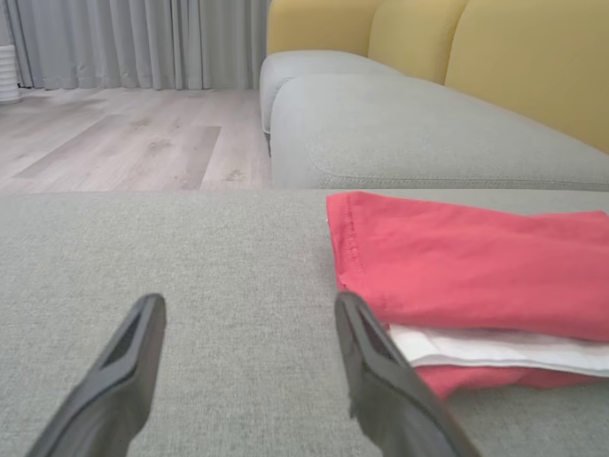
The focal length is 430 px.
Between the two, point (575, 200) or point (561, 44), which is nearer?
point (575, 200)

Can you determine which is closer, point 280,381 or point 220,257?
point 280,381

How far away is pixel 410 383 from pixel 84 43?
13.146 ft

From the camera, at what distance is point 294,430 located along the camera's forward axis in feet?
0.62

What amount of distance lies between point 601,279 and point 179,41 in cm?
369.3

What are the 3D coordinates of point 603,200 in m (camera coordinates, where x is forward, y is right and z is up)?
(0.489, 0.309, 0.027)

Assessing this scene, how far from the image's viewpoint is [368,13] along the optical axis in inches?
103.28

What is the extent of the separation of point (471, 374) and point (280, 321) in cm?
10.3

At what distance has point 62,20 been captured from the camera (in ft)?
10.72

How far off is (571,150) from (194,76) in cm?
323.8

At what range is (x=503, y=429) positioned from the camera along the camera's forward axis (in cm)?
20.0

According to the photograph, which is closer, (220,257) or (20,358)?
(20,358)

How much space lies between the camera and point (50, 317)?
9.47 inches

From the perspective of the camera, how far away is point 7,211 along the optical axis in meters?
0.39

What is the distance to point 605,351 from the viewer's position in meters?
0.23

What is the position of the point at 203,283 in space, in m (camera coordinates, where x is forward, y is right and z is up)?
(0.281, -0.067, -0.036)

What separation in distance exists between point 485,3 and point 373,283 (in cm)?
145.9

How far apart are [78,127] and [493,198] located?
2317mm

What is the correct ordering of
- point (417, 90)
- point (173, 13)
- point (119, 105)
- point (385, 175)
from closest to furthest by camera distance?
point (385, 175) → point (417, 90) → point (119, 105) → point (173, 13)

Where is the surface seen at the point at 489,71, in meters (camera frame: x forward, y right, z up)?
(1.354, 0.525, 0.447)

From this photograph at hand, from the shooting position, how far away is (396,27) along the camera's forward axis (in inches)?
86.74

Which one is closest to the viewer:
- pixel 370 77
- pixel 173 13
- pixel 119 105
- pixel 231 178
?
pixel 370 77

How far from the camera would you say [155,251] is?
31.7 cm
